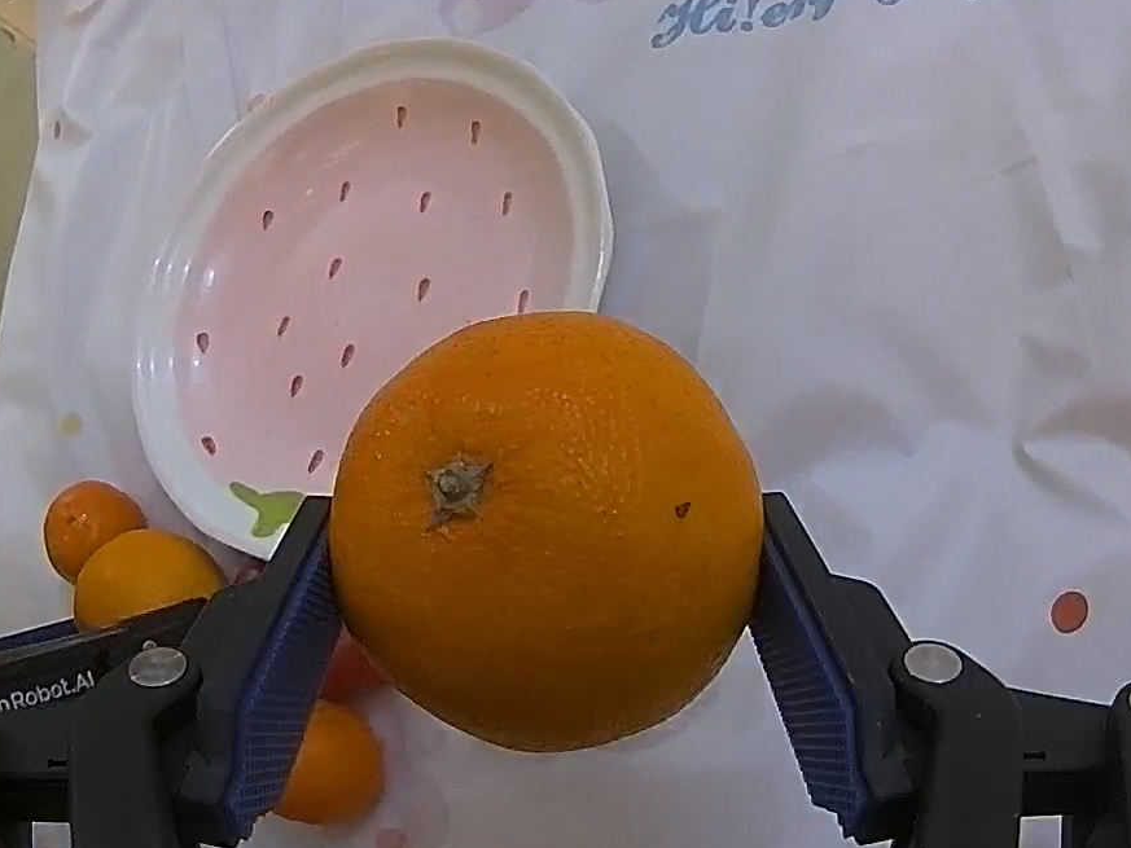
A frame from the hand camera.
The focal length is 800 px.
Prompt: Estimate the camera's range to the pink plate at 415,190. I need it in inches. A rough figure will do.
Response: about 12in

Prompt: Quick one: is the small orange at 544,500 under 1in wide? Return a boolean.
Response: false

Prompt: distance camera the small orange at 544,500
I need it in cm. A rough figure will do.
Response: about 9cm

